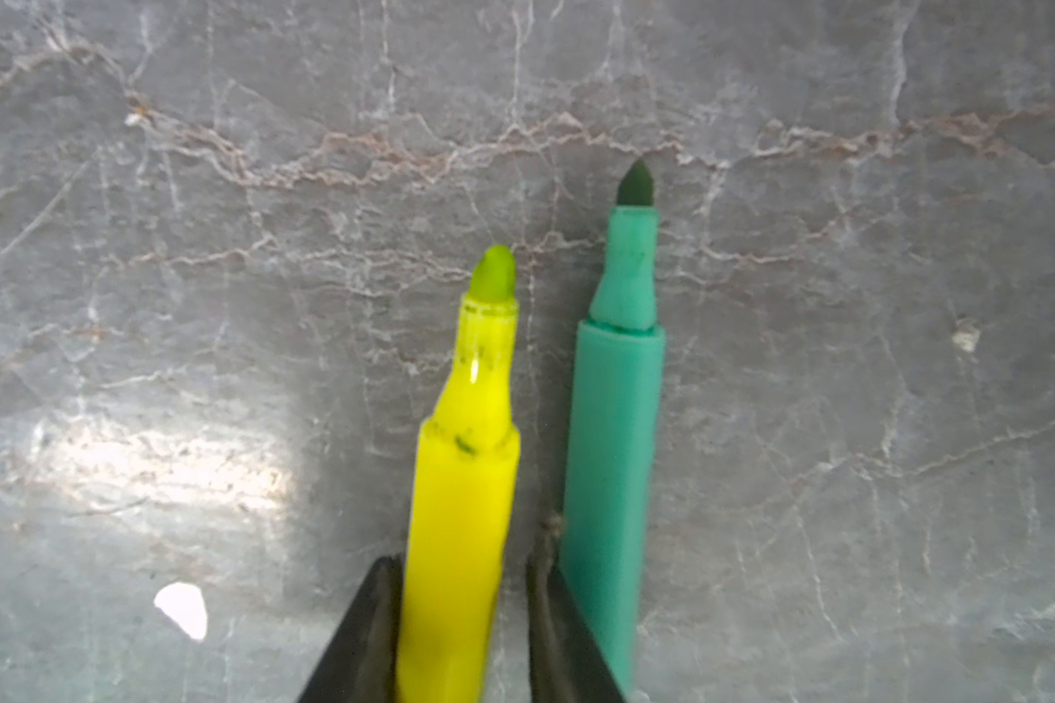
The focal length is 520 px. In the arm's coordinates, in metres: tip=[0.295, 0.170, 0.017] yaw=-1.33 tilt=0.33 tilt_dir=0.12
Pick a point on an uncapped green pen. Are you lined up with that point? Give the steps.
Uncapped green pen: pixel (612, 410)
Spot straight below the gripper: (454, 589)
Gap right in the picture: about 0.027 m
Gap up in the picture: about 0.033 m
Picture right, in the arm's axes = (cos(yaw), sin(yaw)) = (cos(-1.33), sin(-1.33)) = (0.238, -0.971)
Picture up, in the arm's axes = (-sin(yaw), cos(yaw)) = (0.971, 0.238)
Move = gap right * picture right + gap up * picture up = 0.027 * (0.238, -0.971) + 0.033 * (0.971, 0.238) = (0.038, -0.018) m
New position = tip + move = (0.295, 0.170) + (0.038, -0.018) = (0.333, 0.152) m
Length of the move = sqrt(0.038^2 + (-0.018)^2) = 0.042 m
Lined up (within 0.02 m)? 0.042 >= 0.02, so no
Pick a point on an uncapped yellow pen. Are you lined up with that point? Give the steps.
Uncapped yellow pen: pixel (470, 472)
Spot straight below the gripper: (454, 589)
Gap right in the picture: about 0.002 m
Gap up in the picture: about 0.028 m
Picture right, in the arm's axes = (cos(yaw), sin(yaw)) = (cos(-1.33), sin(-1.33)) = (0.238, -0.971)
Picture up, in the arm's axes = (-sin(yaw), cos(yaw)) = (0.971, 0.238)
Move = gap right * picture right + gap up * picture up = 0.002 * (0.238, -0.971) + 0.028 * (0.971, 0.238) = (0.028, 0.005) m
New position = tip + move = (0.295, 0.170) + (0.028, 0.005) = (0.323, 0.175) m
Length of the move = sqrt(0.028^2 + 0.005^2) = 0.028 m
Lined up (within 0.02 m)? 0.028 >= 0.02, so no
